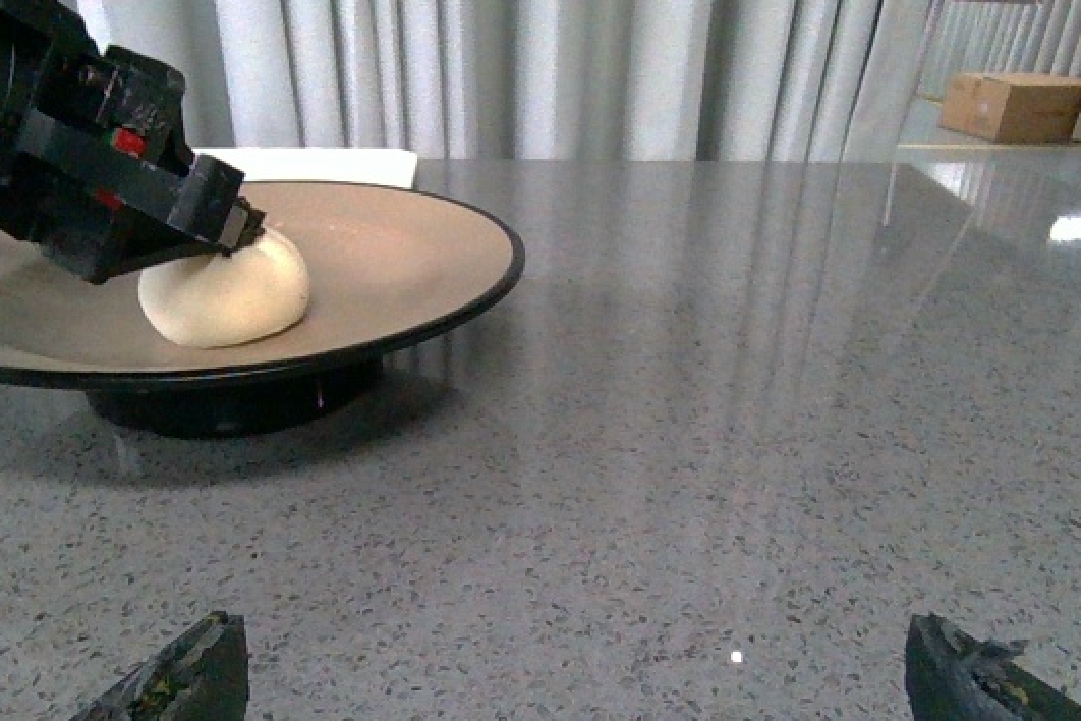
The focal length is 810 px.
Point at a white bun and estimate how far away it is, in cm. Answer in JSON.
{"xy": [204, 302], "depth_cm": 27.9}
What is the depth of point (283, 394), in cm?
28.1
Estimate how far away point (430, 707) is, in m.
0.175
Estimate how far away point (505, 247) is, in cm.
30.9
